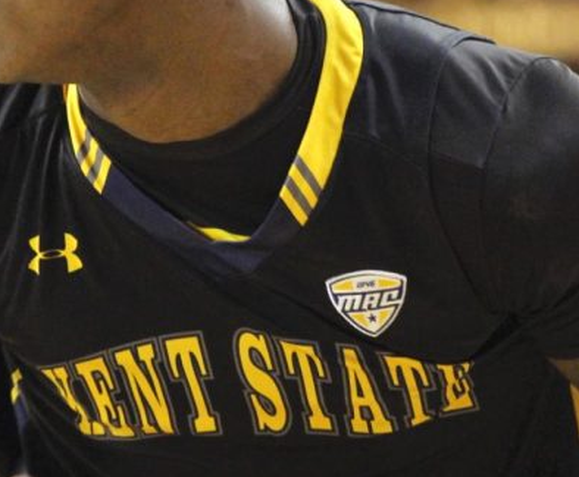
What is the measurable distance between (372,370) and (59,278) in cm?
37

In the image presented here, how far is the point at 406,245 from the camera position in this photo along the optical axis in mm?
5173

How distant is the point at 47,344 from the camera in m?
5.40

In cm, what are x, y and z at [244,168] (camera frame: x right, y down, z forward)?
(-5, -8, 521)

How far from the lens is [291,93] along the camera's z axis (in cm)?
521

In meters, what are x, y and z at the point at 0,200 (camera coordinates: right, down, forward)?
(-0.33, -0.04, 5.33)

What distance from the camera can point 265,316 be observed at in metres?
5.24

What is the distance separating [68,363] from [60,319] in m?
0.07

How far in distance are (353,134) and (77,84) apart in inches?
12.5

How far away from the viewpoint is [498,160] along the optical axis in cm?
503

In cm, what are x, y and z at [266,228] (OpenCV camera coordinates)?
(-3, -1, 519)

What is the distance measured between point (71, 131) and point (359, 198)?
0.38 meters

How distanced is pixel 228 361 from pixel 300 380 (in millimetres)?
85

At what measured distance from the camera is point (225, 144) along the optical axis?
5.21m

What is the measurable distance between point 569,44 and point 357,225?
12565mm

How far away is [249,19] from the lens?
5.22 meters

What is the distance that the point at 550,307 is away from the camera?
17.0 ft

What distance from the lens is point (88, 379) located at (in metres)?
5.38
